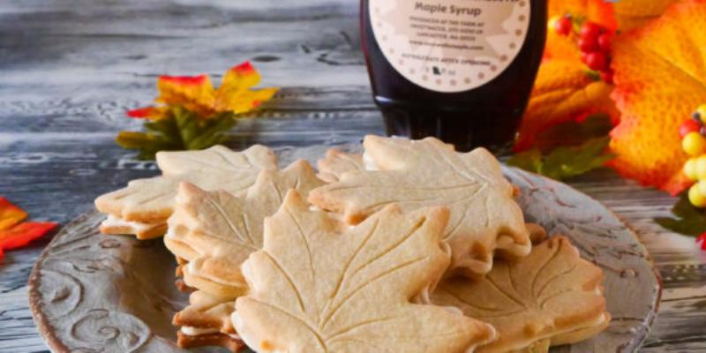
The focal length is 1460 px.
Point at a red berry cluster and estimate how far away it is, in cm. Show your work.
Location: (590, 44)
Opposite edges: (566, 16), (612, 75)
Size in pixels = sqrt((612 - 566)^2 + (75 - 16)^2) = 75 px
Physical size: about 3.2 cm
Depth = focal length * physical size / size in pixels = 1460 * 3.2 / 75 = 62.3 cm
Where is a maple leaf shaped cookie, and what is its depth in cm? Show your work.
Location: (436, 187)
Opposite edges: (346, 173), (526, 228)
Size in pixels = sqrt((526 - 346)^2 + (228 - 173)^2) = 188 px
Physical size: about 6.3 cm
Depth = focal length * physical size / size in pixels = 1460 * 6.3 / 188 = 48.9 cm
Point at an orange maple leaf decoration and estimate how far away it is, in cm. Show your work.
Location: (207, 93)
Opposite edges: (128, 111), (274, 88)
Size in pixels = sqrt((274 - 128)^2 + (111 - 88)^2) = 148 px
Physical size: about 6.9 cm
Depth = focal length * physical size / size in pixels = 1460 * 6.9 / 148 = 68.1 cm
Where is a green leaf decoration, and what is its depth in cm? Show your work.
Location: (177, 133)
Opposite edges: (117, 143), (235, 123)
Size in pixels = sqrt((235 - 117)^2 + (143 - 123)^2) = 120 px
Physical size: about 5.1 cm
Depth = focal length * physical size / size in pixels = 1460 * 5.1 / 120 = 62.0 cm
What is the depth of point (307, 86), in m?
0.716
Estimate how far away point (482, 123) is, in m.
0.611
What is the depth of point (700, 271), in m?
0.536
